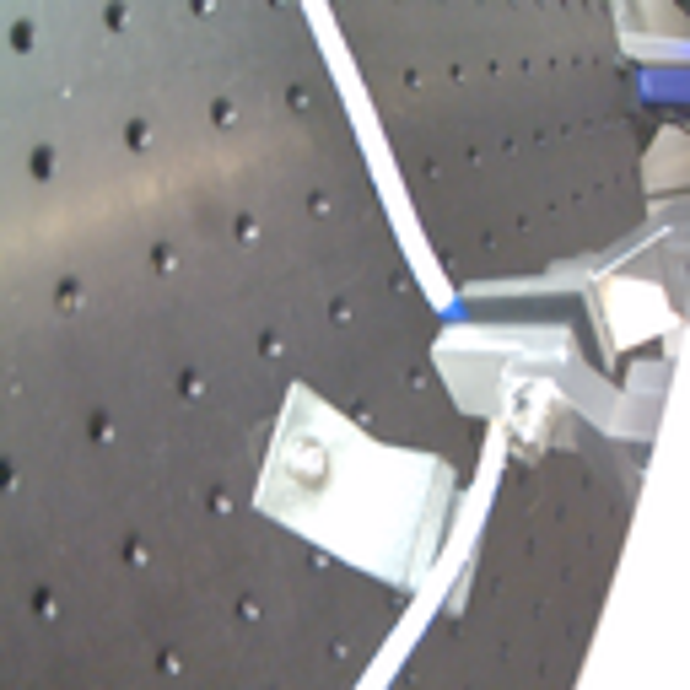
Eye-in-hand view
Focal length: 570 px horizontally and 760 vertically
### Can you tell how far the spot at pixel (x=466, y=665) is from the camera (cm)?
roughly 20.0 cm

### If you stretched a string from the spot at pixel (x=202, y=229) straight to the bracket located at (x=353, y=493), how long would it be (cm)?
roughly 7.1 cm

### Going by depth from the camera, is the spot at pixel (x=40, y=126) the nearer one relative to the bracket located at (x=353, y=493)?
yes

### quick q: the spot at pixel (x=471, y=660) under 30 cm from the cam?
yes

